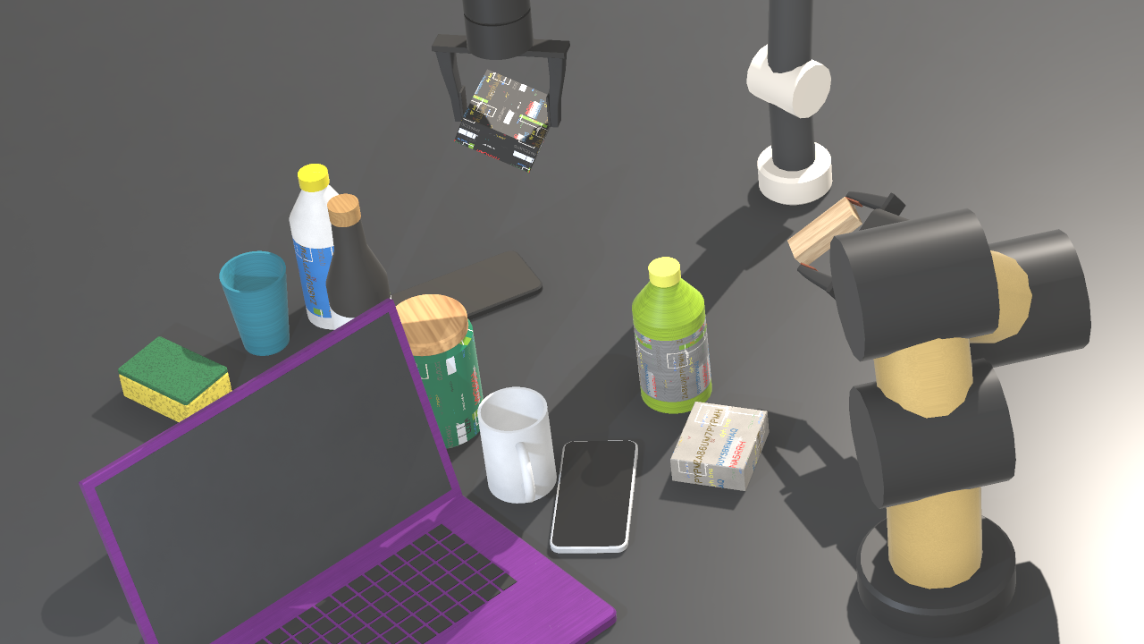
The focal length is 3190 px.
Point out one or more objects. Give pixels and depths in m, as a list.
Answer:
- mug (517, 444): 2.963 m
- cup (258, 300): 3.166 m

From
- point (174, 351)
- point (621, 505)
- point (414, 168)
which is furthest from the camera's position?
point (414, 168)

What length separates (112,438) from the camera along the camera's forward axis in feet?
10.32

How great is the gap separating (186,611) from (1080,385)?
883 mm

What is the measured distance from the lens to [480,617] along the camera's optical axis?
2883 millimetres

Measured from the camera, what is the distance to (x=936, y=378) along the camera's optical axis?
2.70 metres

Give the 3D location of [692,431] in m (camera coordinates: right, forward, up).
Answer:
(0.114, 3.026, -0.104)

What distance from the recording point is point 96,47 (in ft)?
12.09

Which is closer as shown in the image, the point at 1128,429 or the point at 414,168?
the point at 1128,429

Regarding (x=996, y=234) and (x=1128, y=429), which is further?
(x=996, y=234)

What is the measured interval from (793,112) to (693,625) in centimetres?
62.8

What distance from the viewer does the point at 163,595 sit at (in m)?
2.84

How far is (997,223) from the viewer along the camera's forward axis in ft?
10.73

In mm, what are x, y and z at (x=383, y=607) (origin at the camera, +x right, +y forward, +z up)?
(-171, 2904, -260)

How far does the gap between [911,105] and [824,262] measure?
28.1 cm

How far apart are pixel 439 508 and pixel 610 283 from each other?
37.3cm

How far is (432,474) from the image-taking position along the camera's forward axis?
2.99 m

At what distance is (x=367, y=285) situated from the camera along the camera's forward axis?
305.3cm
